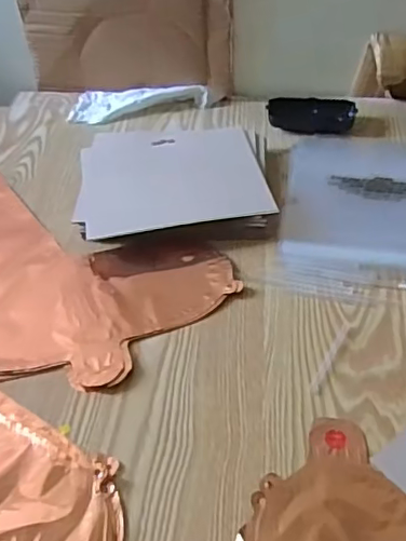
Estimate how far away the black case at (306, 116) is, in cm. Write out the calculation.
Edges: (267, 114), (356, 115)
Actual size ≈ 11.6 cm
Size in the image = √((356 − 267)² + (115 − 114)²) = 89 px
Focal length ≈ 600 px
Depth = focal length × actual size / size in the image = 600 × 11.6 / 89 = 78.2 cm
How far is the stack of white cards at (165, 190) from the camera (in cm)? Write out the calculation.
Edges: (77, 206), (265, 178)
Actual size ≈ 21.1 cm
Size in the image = √((265 − 77)² + (206 − 178)²) = 190 px
Depth = focal length × actual size / size in the image = 600 × 21.1 / 190 = 66.6 cm
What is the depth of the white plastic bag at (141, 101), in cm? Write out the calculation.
Edges: (69, 112), (215, 99)
Actual size ≈ 19.7 cm
Size in the image = √((215 − 69)² + (112 − 99)²) = 147 px
Depth = focal length × actual size / size in the image = 600 × 19.7 / 147 = 80.4 cm
